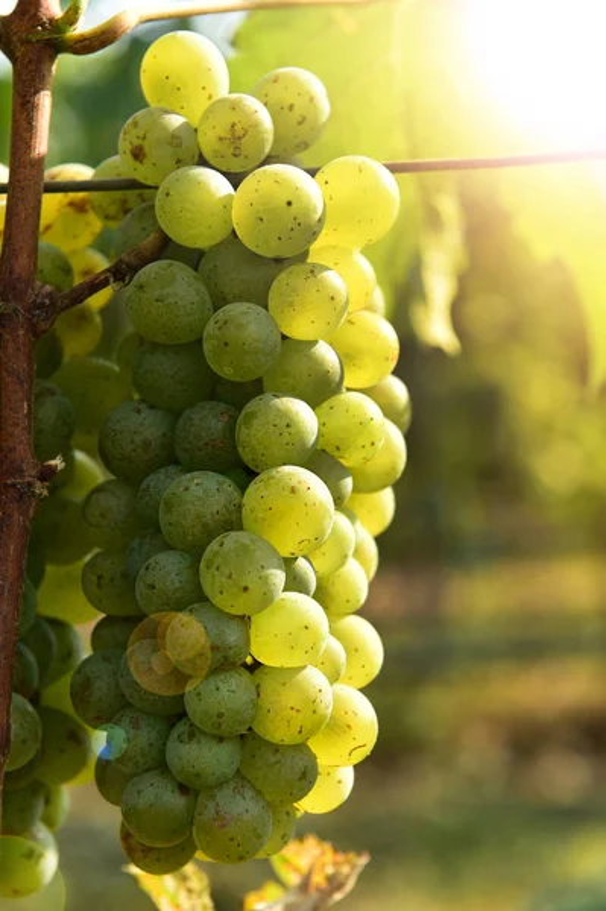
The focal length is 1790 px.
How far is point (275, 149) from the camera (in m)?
0.30
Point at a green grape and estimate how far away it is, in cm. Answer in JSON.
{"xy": [239, 274], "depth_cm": 28.2}
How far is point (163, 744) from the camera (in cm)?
26.9
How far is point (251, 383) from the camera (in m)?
0.28
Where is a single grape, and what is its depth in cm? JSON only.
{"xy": [184, 73], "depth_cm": 29.6}
